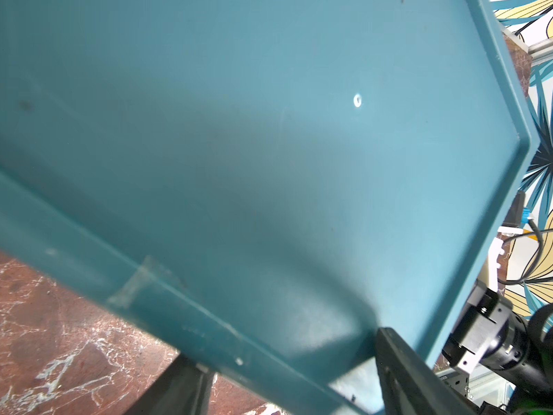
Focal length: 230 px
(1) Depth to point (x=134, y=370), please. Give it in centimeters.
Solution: 26.6 cm
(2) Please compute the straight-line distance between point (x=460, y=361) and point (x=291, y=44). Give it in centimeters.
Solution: 24.4 cm
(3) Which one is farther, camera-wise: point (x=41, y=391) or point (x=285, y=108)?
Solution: Point (x=41, y=391)
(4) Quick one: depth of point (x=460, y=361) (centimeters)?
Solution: 17.8 cm
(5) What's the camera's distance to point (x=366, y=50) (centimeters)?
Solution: 8.5 cm
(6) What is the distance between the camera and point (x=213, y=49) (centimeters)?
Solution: 6.4 cm
